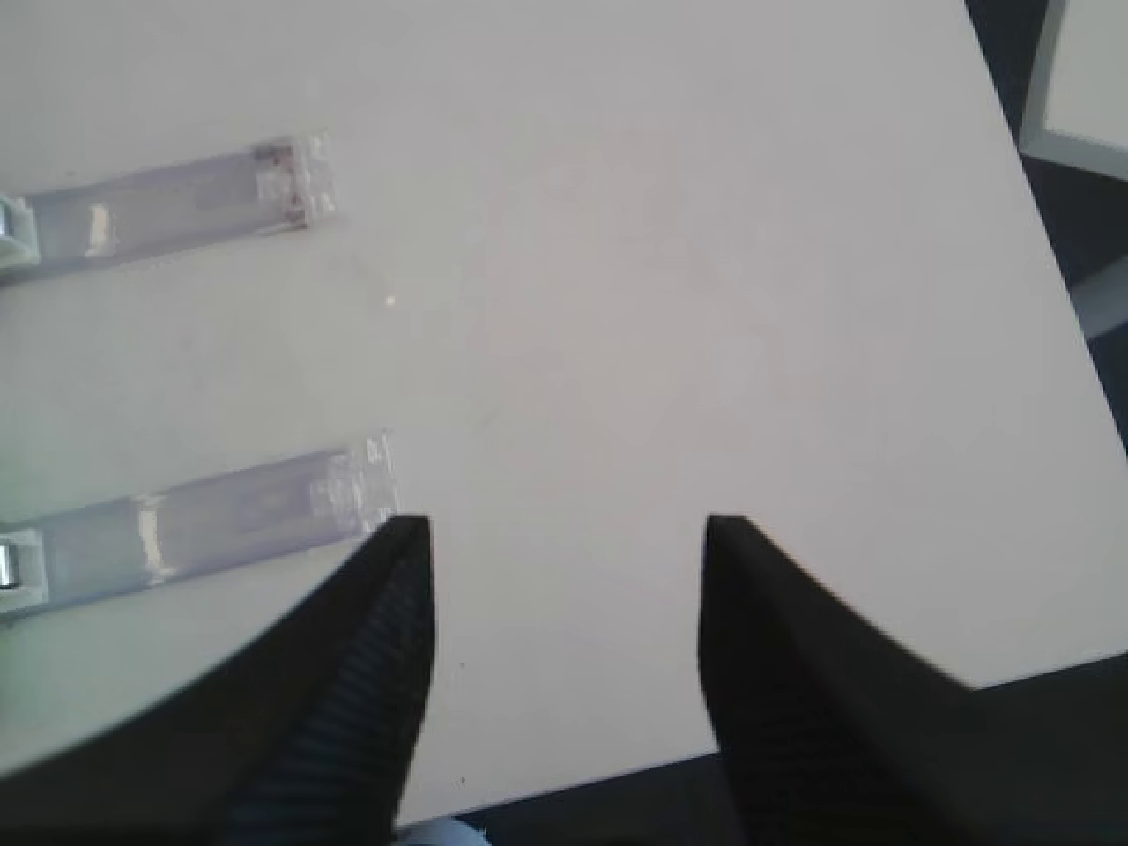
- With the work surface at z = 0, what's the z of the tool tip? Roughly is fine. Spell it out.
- Twenty centimetres
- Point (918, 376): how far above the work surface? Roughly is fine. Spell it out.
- Zero centimetres
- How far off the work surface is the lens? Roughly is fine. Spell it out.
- Thirty-two centimetres
